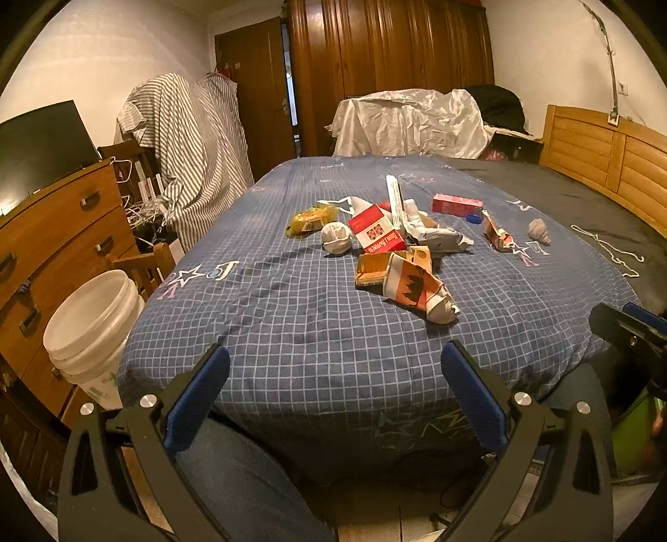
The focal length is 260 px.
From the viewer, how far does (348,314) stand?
28.0cm

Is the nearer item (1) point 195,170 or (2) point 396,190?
(2) point 396,190

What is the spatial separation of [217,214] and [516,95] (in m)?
2.550

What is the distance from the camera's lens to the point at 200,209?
4.007 ft

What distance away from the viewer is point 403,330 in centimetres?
25.7

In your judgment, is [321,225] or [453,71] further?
[453,71]

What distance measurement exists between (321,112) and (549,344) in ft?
7.473

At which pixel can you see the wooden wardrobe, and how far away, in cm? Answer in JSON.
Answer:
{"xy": [388, 63], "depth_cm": 162.4}

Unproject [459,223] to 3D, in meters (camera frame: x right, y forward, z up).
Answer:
(0.271, 0.506, 0.115)

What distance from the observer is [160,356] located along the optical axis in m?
0.241

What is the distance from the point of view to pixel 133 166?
3.508 feet

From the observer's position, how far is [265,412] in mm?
217

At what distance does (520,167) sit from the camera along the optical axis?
1122 mm

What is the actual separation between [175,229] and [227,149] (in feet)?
2.968

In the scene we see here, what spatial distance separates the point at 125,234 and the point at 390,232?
1.037 meters

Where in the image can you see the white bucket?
(90, 329)

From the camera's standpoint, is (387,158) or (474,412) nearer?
(474,412)

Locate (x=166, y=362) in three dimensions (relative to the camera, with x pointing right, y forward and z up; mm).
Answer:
(-198, 237, -101)

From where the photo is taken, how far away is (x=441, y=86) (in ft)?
5.578

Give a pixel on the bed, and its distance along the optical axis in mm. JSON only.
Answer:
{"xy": [317, 334], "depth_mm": 263}
